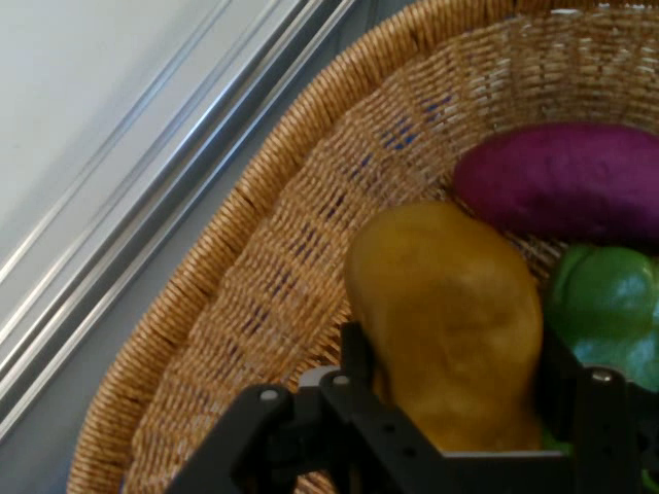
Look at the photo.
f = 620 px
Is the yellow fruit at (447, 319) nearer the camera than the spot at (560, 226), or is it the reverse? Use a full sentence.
In the depth comparison of the yellow fruit at (447, 319) and the spot at (560, 226), the closer one is the yellow fruit at (447, 319).
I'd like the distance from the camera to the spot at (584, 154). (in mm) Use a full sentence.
The range from the camera to the spot at (584, 154) is 241 mm.
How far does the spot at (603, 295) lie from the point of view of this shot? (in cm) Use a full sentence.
Seen from the camera, the spot at (603, 295) lies at a depth of 21.9 cm.
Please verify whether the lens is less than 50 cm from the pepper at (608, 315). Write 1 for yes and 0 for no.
1
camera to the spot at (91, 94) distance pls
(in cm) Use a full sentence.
The distance from the camera to the spot at (91, 94) is 37.7 cm.
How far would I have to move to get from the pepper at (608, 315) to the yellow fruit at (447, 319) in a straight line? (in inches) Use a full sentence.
The yellow fruit at (447, 319) lies at a distance from the pepper at (608, 315) of about 3.5 in.
